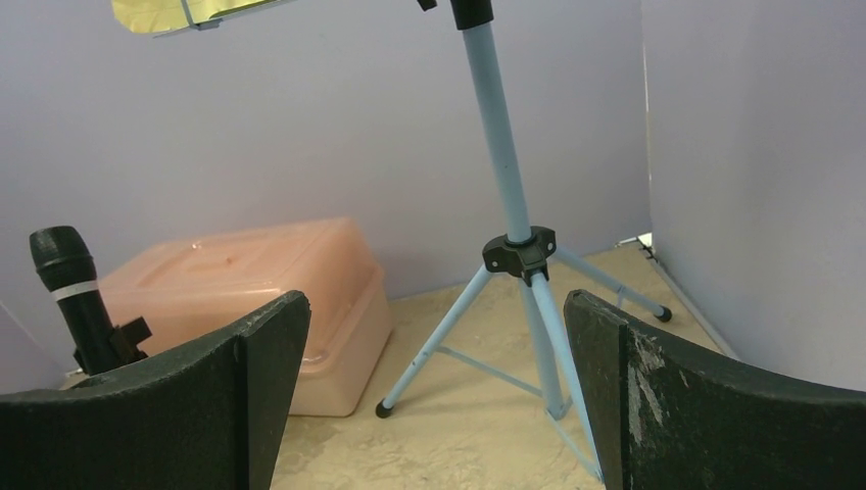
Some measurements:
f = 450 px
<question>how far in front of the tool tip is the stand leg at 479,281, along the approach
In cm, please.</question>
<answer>14.1 cm from the fingertips.</answer>
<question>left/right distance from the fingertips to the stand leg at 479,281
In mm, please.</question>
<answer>Just about 35 mm to the right.</answer>
